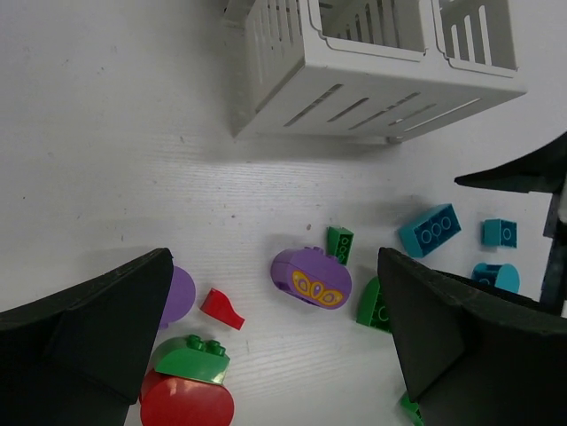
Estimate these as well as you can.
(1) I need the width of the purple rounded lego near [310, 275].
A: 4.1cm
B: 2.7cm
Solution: A
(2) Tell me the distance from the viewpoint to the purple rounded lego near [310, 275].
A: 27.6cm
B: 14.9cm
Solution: A
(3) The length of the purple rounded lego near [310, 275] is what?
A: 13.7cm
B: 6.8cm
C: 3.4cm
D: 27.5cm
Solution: B
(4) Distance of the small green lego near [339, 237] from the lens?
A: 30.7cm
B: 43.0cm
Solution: A
